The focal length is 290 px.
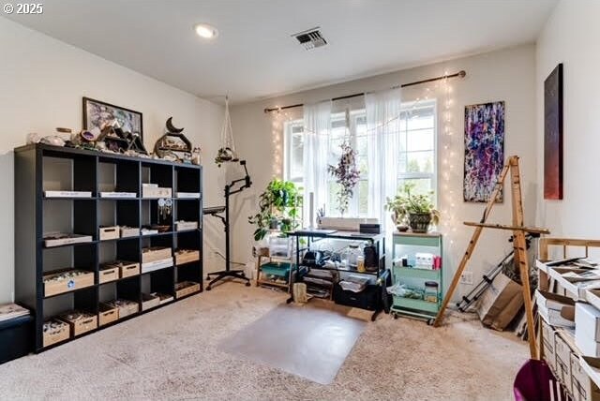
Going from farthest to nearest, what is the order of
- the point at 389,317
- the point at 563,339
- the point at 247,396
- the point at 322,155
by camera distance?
the point at 322,155 > the point at 389,317 > the point at 247,396 > the point at 563,339

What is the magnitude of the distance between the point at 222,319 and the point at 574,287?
2.62 meters

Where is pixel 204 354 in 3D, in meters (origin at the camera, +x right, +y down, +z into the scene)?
(-0.72, 1.16, 2.15)

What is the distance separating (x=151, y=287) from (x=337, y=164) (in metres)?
2.67

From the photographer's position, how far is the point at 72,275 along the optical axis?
2.42 metres

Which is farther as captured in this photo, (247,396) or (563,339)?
(247,396)

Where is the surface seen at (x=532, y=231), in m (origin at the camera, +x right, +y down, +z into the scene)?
(1.66, 0.22, 2.03)

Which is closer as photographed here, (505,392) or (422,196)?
(505,392)

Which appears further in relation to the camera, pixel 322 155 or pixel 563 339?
pixel 322 155

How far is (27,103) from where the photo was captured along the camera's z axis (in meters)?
2.41

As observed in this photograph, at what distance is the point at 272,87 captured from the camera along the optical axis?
377 centimetres

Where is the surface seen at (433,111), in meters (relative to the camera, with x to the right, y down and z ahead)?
(1.47, -0.98, 3.13)

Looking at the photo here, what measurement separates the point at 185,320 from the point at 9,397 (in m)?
1.23

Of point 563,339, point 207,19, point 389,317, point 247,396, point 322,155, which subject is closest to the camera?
point 563,339

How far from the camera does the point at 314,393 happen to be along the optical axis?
1.72 metres

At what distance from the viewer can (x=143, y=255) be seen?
2.95m

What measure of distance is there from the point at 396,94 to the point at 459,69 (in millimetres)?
650

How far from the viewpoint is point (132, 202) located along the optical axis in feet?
9.65

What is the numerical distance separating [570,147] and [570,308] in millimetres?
1349

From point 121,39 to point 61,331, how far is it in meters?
2.55

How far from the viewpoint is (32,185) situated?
2.18 m

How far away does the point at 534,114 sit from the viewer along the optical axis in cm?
268

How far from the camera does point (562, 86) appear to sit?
2047mm
